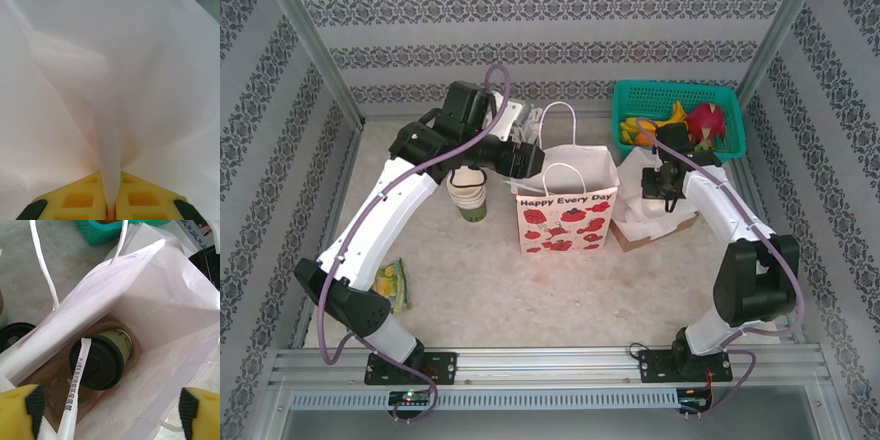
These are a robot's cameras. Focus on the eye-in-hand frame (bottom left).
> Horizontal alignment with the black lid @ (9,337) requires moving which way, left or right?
The black lid @ (9,337)? left.
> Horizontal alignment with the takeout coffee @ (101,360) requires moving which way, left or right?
The takeout coffee @ (101,360)? left.
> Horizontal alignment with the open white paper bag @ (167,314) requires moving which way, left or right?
The open white paper bag @ (167,314)? right.
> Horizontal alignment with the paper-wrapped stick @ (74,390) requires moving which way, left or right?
The paper-wrapped stick @ (74,390)? left.
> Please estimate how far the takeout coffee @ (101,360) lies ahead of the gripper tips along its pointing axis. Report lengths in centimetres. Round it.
18 centimetres ahead.
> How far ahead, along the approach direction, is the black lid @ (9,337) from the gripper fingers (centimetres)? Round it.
25 centimetres in the pointing direction.
